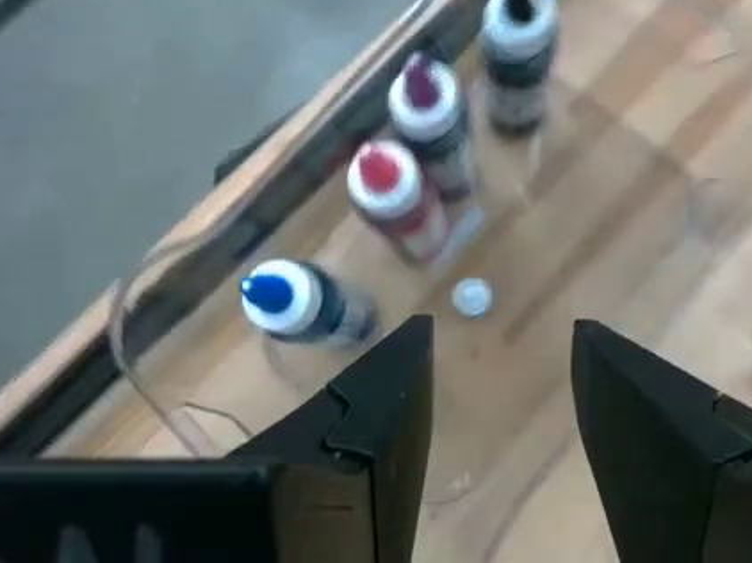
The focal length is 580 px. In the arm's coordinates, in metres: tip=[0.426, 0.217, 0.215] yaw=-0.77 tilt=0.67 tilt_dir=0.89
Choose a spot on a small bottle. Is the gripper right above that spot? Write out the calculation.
Small bottle: pixel (521, 9)
Spot straight below the gripper: (512, 404)
Offset right in the image ≈ 0.009 m
Offset up in the image ≈ 0.155 m
Image right, in the arm's axes = (cos(yaw), sin(yaw)) = (cos(-0.77), sin(-0.77)) = (0.718, -0.696)
Image up, in the arm's axes = (-sin(yaw), cos(yaw)) = (0.696, 0.718)
Move = offset right * image right + offset up * image up = 0.009 * (0.718, -0.696) + 0.155 * (0.696, 0.718) = (0.114, 0.105) m
Goal = tip + move = (0.426, 0.217) + (0.114, 0.105) = (0.540, 0.322) m
Distance to move = sqrt(0.114^2 + 0.105^2) = 0.155 m
Lined up (within 0.02 m)? 0.155 >= 0.02, so no
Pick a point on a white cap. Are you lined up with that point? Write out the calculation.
White cap: pixel (280, 278)
Spot straight below the gripper: (512, 404)
Offset right in the image ≈ -0.086 m
Offset up in the image ≈ 0.042 m
Image right, in the arm's axes = (cos(yaw), sin(yaw)) = (cos(-0.77), sin(-0.77)) = (0.718, -0.696)
Image up, in the arm's axes = (-sin(yaw), cos(yaw)) = (0.696, 0.718)
Move = offset right * image right + offset up * image up = -0.086 * (0.718, -0.696) + 0.042 * (0.696, 0.718) = (-0.033, 0.090) m
Goal = tip + move = (0.426, 0.217) + (-0.033, 0.090) = (0.393, 0.307) m
Distance to move = sqrt((-0.033)^2 + 0.090^2) = 0.096 m
Lined up (within 0.02 m)? 0.096 >= 0.02, so no
